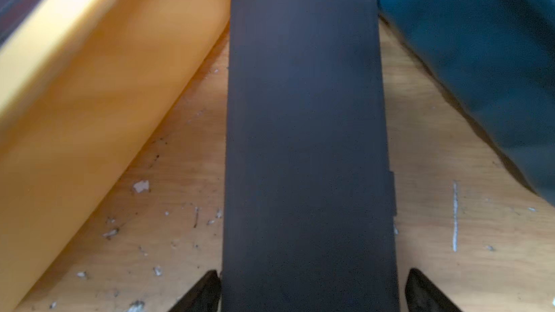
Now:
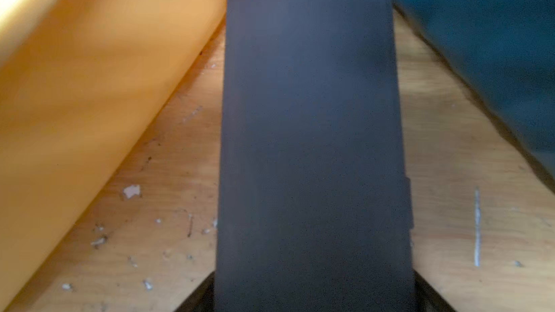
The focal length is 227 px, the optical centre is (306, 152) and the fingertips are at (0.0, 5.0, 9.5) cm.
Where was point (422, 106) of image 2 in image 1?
[406, 108]
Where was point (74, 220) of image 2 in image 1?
[90, 213]
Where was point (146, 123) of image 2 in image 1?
[155, 123]
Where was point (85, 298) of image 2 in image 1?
[99, 284]
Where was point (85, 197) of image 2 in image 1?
[99, 191]
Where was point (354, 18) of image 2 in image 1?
[342, 29]
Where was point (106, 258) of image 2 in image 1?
[118, 248]
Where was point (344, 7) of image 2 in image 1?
[334, 19]
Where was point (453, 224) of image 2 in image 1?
[434, 214]
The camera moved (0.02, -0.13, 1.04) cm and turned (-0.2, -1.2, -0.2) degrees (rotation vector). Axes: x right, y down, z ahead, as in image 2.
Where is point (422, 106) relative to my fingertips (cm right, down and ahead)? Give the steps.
Same point in image 1: (406, 108)
Lens distortion: small
Without the rotation = (406, 108) rotated by (0.2, 1.2, 0.2) degrees = (412, 107)
Disparity in x = 412 - 422 = -10 px
Pixels from centre = 412 - 306 = 106 px
Depth = (focal length × move right - pixels from centre × move ahead) / disparity = (227 × 0.02 - 106 × 1.04) / (-10) = (4.54 - 110.24) / (-10) = -105.7 / (-10) = 10.6 cm
Right of the camera = (x - centre x) × depth / focal length = (422 - 306) × 10.6 / 227 = 5.4 cm
Down from the camera = (y - centre y) × depth / focal length = (106 - 152) × 10.6 / 227 = -2.1 cm
Offset = (right, down, depth) - fingertips = (5.4, -2.1, 10.6) - (0.0, 5.0, 9.5) = (5.4, -7.1, 1.1) cm
Would the fingertips close on that exact spot? no
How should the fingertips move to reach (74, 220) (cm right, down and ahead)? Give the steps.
Same point in image 1: (90, 213)
Lens distortion: small
Without the rotation = (90, 213) rotated by (0.2, 1.2, 0.2) degrees = (99, 210)
Disparity in x = 99 - 74 = 25 px
Pixels from centre = 99 - 306 = -207 px
Depth = (focal length × move right - pixels from centre × move ahead) / disparity = (227 × 0.02 - (-207) × 1.04) / 25 = (4.54 - (-215.28)) / 25 = 219.82 / 25 = 8.8 cm
Right of the camera ≈ -9.1 cm
Down from the camera ≈ 2.5 cm
Offset = (right, down, depth) - fingertips = (-9.1, 2.5, 8.8) - (0.0, 5.0, 9.5) = (-9.1, -2.5, -0.7) cm
Would the fingertips close on that exact spot? no
